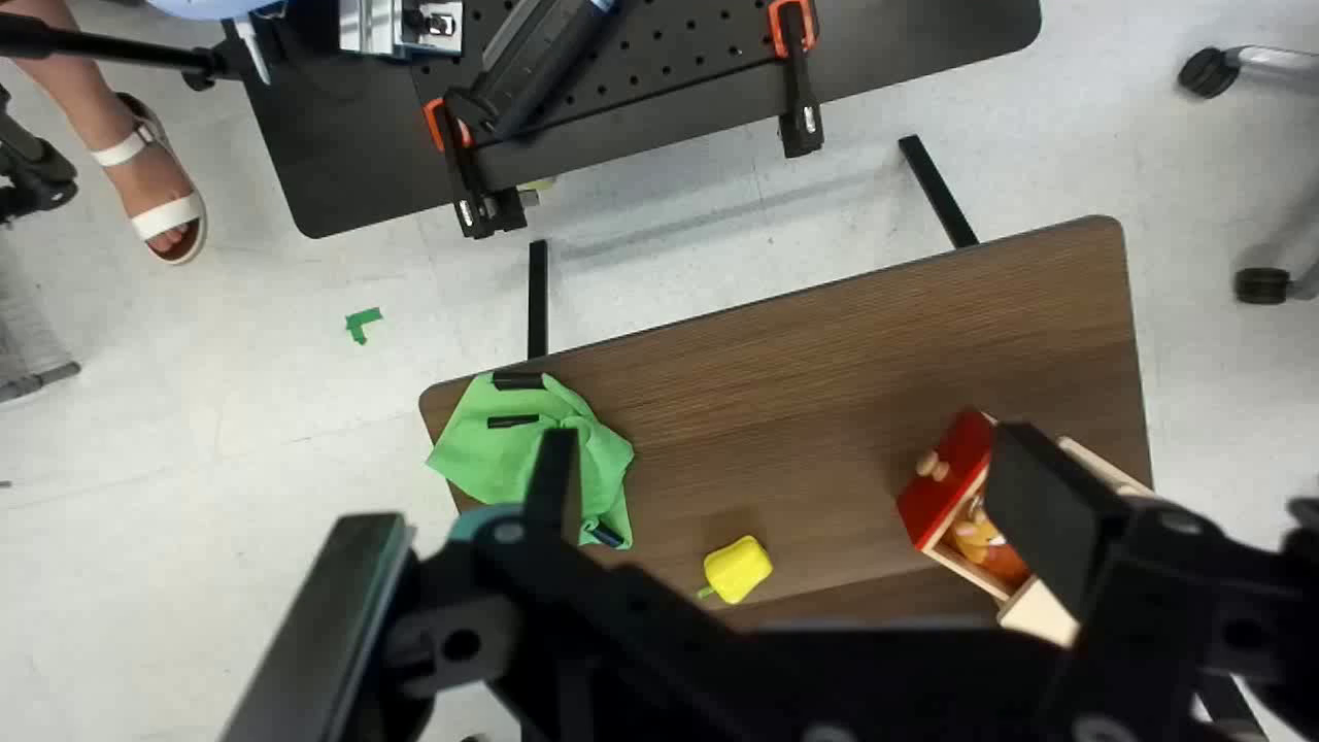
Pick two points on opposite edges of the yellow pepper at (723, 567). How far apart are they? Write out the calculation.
Real size ~ 5.1 cm
Endpoints: (710, 552), (748, 594)
Size in pixels = sqrt((748 - 710)**2 + (594 - 552)**2) = 57 px
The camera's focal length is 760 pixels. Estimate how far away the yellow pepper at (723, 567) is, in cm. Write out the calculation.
Distance from the camera = focal length * real size / size in pixels = 760 * 5.1 / 57 = 68.0 cm
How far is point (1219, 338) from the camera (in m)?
1.33
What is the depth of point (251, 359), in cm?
149.6
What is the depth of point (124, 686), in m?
1.77
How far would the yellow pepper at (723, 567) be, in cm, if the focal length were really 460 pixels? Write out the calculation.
Distance from the camera = focal length * real size / size in pixels = 460 * 5.1 / 57 = 41.2 cm
